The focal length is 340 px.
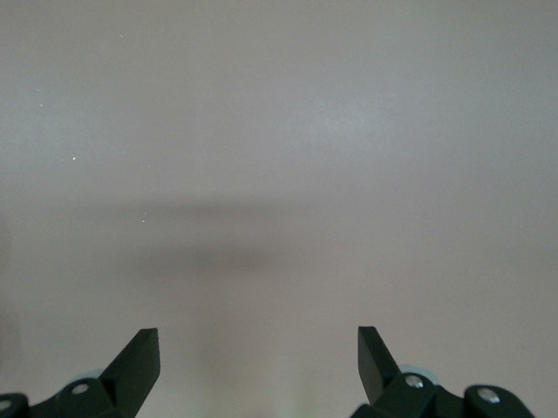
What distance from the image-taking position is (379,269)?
595 mm

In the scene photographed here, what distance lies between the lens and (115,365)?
0.116 meters

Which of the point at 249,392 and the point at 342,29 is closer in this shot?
the point at 342,29

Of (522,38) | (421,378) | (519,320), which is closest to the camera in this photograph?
(421,378)

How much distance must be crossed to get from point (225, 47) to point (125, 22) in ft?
0.560

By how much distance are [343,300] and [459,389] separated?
0.921 feet

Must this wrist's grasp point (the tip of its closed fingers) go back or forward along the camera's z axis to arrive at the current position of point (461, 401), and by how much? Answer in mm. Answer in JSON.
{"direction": "back", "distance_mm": 63}

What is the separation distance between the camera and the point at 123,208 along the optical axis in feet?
1.962

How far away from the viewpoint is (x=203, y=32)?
1.791ft

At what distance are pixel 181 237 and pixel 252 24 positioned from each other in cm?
37.7

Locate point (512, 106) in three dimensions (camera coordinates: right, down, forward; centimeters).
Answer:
(37.6, -16.9, 54.3)

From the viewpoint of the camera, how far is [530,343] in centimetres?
60.5

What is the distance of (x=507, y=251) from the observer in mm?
580

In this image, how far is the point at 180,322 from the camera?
2.056ft

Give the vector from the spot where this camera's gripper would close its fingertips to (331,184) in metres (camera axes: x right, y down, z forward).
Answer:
(0.097, -0.104, 0.412)

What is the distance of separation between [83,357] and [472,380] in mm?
739

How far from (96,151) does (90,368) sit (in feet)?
1.372

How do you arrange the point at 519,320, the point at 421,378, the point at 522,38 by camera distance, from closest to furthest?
the point at 421,378, the point at 522,38, the point at 519,320

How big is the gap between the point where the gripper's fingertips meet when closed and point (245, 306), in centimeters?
47.0

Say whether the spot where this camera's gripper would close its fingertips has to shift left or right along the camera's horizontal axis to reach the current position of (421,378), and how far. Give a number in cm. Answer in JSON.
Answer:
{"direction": "right", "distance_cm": 5.5}

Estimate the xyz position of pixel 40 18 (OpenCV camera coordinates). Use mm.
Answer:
(-398, -317, 554)

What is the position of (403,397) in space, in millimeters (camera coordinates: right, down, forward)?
(36, 55, 98)

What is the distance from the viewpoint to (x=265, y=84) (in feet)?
1.819

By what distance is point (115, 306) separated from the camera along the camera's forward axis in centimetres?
62.7

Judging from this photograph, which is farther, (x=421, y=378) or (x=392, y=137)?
(x=392, y=137)

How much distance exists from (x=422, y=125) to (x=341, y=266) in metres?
0.275

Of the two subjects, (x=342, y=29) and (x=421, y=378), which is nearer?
(x=421, y=378)
